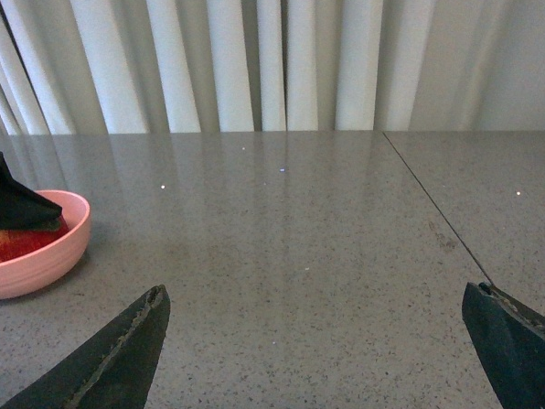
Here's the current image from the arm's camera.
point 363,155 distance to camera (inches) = 23.8
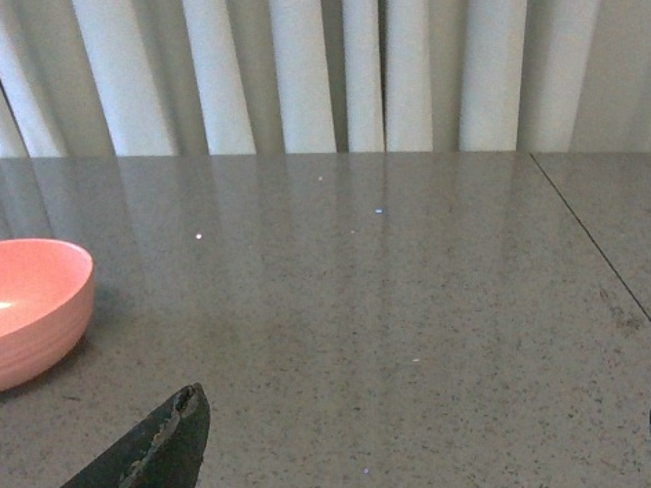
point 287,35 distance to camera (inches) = 26.6
